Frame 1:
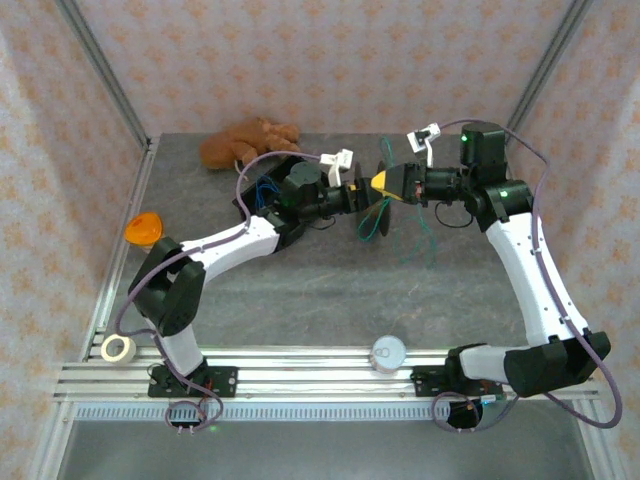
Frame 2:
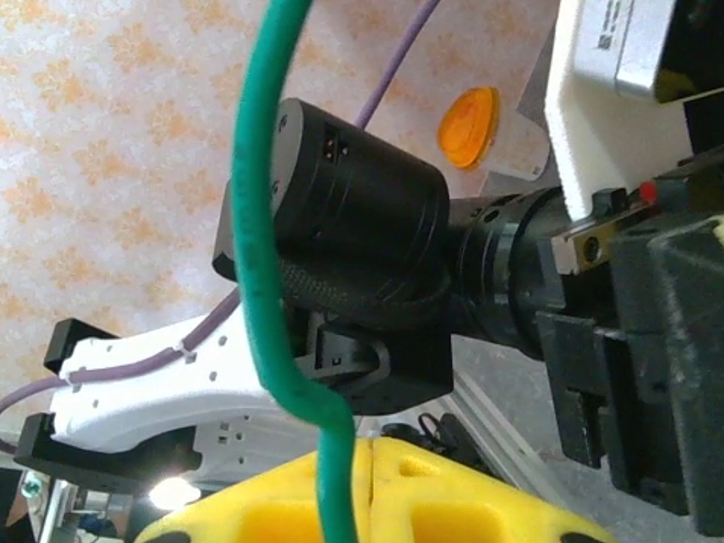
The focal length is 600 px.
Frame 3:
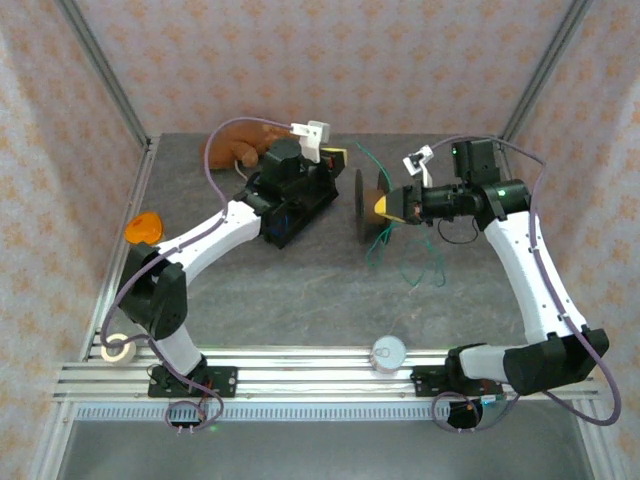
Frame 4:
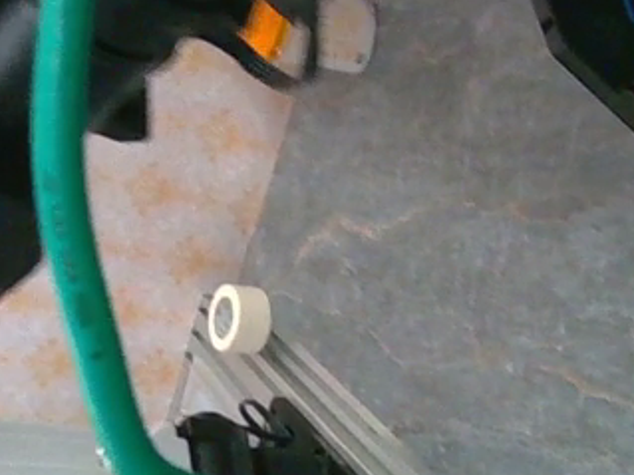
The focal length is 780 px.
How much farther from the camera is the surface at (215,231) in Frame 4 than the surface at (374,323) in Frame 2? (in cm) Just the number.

66.7

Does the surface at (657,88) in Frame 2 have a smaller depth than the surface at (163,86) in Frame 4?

Yes.

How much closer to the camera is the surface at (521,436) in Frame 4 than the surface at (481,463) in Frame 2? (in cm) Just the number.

18.0

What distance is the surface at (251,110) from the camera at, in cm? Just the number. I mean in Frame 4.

85.0

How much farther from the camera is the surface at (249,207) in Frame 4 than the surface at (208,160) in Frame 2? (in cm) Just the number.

13.2

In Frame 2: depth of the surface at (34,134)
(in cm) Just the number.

68.7

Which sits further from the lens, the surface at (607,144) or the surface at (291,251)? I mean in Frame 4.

surface at (291,251)

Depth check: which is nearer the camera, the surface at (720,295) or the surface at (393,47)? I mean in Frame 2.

surface at (720,295)

